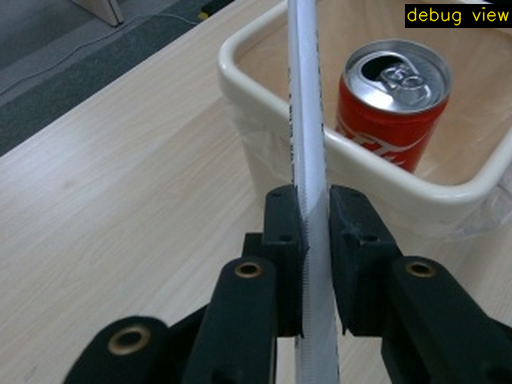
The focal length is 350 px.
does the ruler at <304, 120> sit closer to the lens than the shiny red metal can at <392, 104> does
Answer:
yes
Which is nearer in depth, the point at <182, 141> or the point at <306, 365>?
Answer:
the point at <306, 365>
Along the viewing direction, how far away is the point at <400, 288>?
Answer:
6.4 cm
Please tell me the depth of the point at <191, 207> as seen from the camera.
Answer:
32.2 cm
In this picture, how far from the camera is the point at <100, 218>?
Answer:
32.5 cm
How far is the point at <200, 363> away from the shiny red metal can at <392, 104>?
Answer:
15.3 cm
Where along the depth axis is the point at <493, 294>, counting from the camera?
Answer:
25.6 cm
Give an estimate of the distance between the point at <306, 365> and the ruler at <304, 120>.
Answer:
7.5 cm
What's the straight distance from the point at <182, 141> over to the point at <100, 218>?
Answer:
10.7 cm
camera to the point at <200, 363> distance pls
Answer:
5.0 cm
